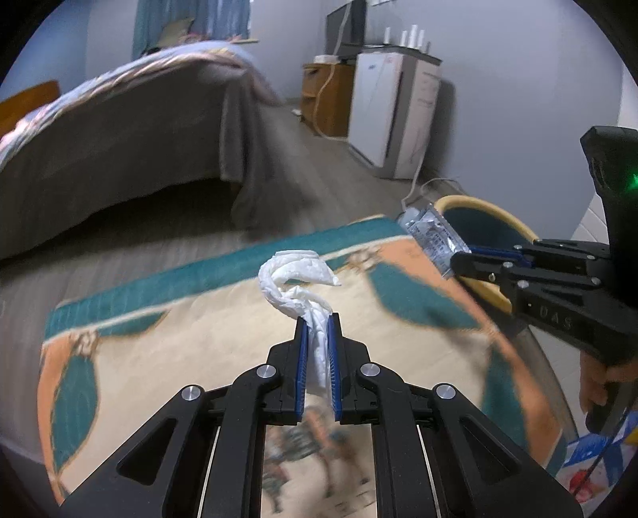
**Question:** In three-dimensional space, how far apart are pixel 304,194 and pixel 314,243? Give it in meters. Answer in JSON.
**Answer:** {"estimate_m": 0.610}

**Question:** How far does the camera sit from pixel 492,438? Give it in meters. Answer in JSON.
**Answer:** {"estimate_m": 0.040}

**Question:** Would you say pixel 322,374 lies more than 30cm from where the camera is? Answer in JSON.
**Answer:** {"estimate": false}

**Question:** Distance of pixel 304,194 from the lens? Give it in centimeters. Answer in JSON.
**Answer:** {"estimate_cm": 84.4}

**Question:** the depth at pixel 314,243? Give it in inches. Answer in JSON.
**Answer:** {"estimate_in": 10.9}

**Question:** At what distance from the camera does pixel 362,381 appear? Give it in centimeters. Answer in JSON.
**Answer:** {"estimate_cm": 7.2}

